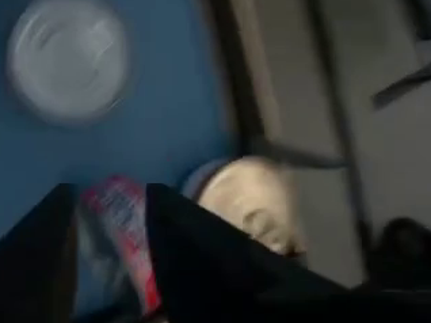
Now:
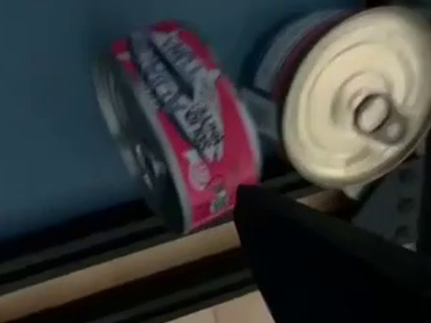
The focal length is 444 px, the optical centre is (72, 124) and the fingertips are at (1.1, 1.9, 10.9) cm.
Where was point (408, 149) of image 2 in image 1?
[286, 246]
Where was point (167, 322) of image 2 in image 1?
out of view
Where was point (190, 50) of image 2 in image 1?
[131, 191]
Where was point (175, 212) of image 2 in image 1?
[134, 302]
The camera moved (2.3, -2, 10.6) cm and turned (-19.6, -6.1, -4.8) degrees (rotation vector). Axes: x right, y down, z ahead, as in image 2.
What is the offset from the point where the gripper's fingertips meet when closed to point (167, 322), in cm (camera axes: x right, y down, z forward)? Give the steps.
In image 1: out of view, so can't triangulate
Depth ≈ 25.5 cm
Right of the camera = (x − centre x) × depth ÷ focal length = (167 − 72) × 25.5 ÷ 444 = 5.5 cm
Down from the camera = (y − centre y) × depth ÷ focal length = (322 − 124) × 25.5 ÷ 444 = 11.4 cm
Offset = (right, down, depth) − fingertips = (5.5, 11.4, 25.5) − (1.1, 1.9, 10.9) = (4.4, 9.5, 14.6) cm
Between the fingers? no
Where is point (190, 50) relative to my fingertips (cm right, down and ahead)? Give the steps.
In image 1: (131, 191)
Lens distortion: small
Without the rotation = (131, 191) rotated by (19.6, 6.1, 4.8) degrees = (181, 44)
Disparity in x = 181 − 190 = -9 px, too small to triangulate
Depth ≈ 15.8 cm
Right of the camera = (x − centre x) × depth ÷ focal length = (190 − 72) × 15.8 ÷ 444 = 4.2 cm
Down from the camera = (y − centre y) × depth ÷ focal length = (50 − 124) × 15.8 ÷ 444 = -2.6 cm
Offset = (right, down, depth) − fingertips = (4.2, -2.6, 15.8) − (1.1, 1.9, 10.9) = (3.1, -4.5, 4.9) cm
Between the fingers? no
